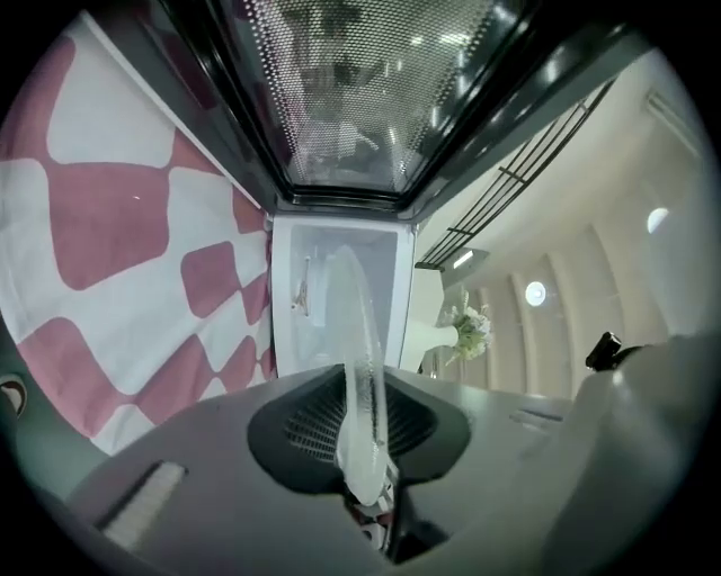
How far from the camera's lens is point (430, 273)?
142.06 inches

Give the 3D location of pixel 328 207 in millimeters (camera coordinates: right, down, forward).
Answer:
(-36, -106, 214)

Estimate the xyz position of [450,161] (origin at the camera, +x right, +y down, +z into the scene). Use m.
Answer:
(0.078, -0.103, 0.111)

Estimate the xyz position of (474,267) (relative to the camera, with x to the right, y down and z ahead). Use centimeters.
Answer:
(298.7, -49.1, 374.4)

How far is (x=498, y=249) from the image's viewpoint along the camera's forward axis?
9.986 ft

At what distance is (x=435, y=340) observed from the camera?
0.394 m

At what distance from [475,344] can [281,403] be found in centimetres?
49.4

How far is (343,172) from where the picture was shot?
17.0cm

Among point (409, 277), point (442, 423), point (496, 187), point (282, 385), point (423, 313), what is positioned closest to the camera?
point (442, 423)

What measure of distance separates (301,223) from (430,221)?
280.3 centimetres

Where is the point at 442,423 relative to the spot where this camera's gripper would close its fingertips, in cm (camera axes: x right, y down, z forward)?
(2.6, 0.0, -5.8)

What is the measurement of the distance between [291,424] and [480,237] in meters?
3.959

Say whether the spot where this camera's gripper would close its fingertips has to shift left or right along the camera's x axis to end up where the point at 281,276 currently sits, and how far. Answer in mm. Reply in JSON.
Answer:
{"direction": "left", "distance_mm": 126}

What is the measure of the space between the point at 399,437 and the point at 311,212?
0.260 meters

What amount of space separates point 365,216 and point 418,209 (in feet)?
0.250

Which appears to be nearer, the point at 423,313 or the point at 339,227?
the point at 339,227

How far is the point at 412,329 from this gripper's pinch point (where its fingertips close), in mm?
311

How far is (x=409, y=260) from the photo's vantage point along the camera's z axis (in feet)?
0.905

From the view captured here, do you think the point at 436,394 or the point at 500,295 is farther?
the point at 500,295

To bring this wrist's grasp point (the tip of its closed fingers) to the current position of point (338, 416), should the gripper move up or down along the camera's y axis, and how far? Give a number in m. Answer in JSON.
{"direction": "down", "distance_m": 0.035}

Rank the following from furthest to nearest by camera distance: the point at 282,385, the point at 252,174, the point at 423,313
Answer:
1. the point at 423,313
2. the point at 252,174
3. the point at 282,385

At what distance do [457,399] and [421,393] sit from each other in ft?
0.058

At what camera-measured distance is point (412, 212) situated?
20.5 centimetres

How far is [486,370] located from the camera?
3388 mm

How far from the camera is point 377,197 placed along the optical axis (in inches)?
8.19

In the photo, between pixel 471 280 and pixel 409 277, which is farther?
pixel 471 280

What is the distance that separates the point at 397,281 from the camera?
0.929ft
